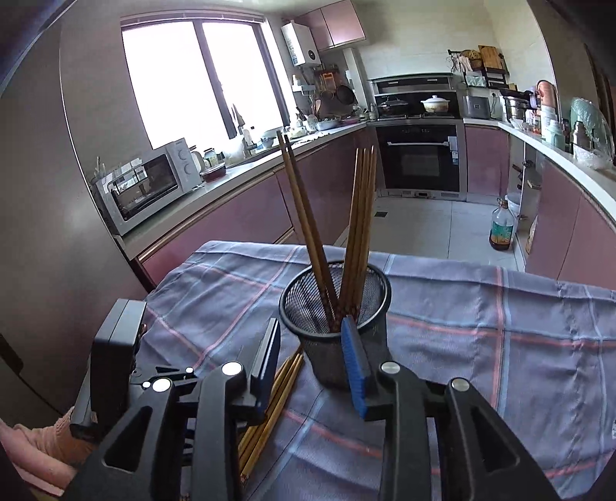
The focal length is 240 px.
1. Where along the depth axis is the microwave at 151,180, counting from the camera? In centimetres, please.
75.7
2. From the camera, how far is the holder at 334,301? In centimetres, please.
21.5
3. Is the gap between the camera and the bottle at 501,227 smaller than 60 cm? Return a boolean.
False
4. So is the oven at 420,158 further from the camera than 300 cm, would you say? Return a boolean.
False
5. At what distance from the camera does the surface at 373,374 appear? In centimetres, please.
7.7
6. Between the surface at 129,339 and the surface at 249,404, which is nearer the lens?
surface at 249,404
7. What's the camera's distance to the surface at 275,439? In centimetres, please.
18.3
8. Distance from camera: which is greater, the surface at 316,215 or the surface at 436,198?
surface at 436,198
